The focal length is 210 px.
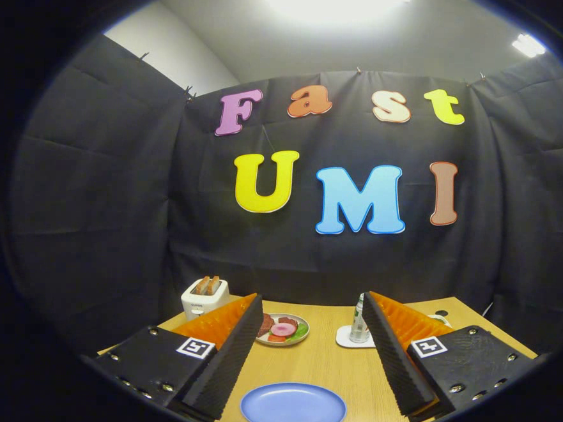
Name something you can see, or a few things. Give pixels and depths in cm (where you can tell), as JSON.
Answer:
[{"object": "white toaster", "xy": [205, 297], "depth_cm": 52.8}, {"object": "white coaster", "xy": [344, 339], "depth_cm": 48.6}, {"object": "wooden table", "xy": [324, 359], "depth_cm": 40.4}, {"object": "round blue plate", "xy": [292, 408]}]

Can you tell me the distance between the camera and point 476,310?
0.519 m

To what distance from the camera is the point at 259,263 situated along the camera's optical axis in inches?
33.87

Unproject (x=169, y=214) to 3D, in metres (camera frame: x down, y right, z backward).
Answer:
(0.017, -0.624, -1.045)

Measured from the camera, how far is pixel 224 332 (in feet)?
0.303

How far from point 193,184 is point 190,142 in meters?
0.298

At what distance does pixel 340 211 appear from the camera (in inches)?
30.37

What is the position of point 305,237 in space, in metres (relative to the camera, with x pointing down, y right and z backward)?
(0.117, 0.093, -0.806)

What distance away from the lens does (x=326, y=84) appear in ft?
2.813

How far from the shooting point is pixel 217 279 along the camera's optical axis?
2.125 feet

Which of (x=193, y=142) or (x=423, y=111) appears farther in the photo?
(x=193, y=142)

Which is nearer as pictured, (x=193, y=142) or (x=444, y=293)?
(x=444, y=293)

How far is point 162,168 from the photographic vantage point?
101.1cm

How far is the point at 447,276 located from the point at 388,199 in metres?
0.455

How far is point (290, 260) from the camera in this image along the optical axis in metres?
0.817

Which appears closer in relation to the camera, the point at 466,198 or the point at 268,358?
the point at 268,358

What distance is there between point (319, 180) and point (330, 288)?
49.5cm

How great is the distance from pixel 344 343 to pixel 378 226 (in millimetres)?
488
